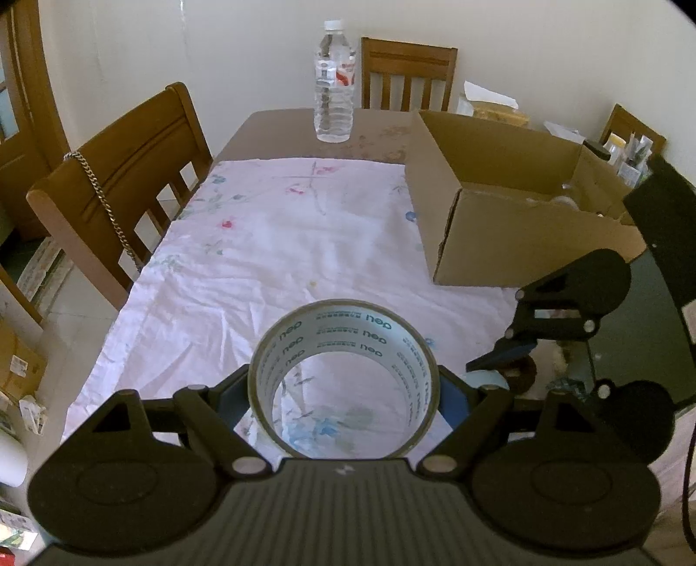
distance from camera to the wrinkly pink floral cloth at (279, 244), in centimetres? 33.3 centimetres, roughly.
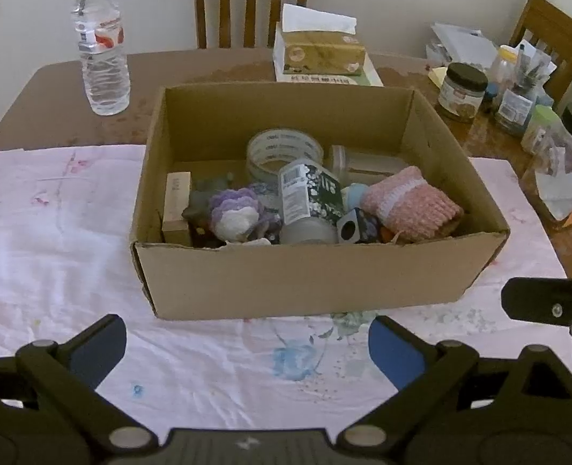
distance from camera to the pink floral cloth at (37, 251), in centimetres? 35.1 centimetres, roughly.
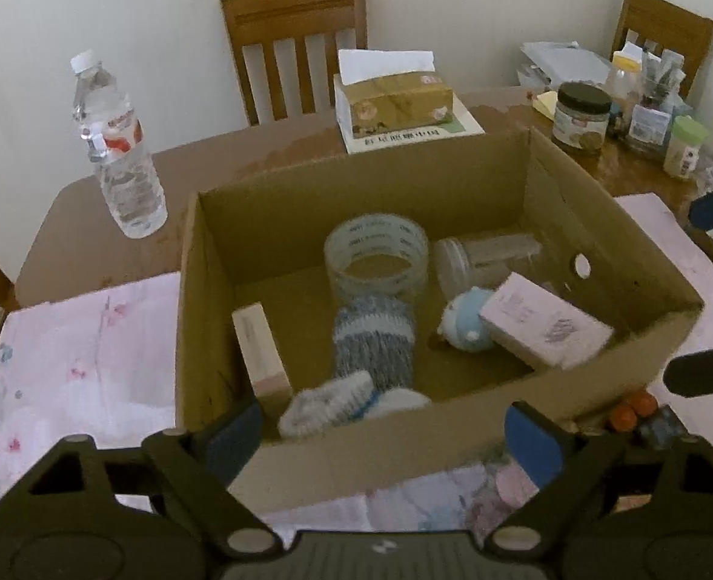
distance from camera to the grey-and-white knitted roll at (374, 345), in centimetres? 29.4 centimetres, roughly.
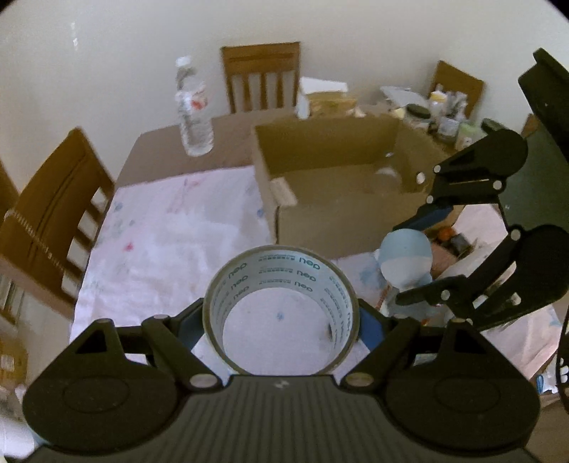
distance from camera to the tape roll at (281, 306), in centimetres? 30.6 centimetres, roughly.
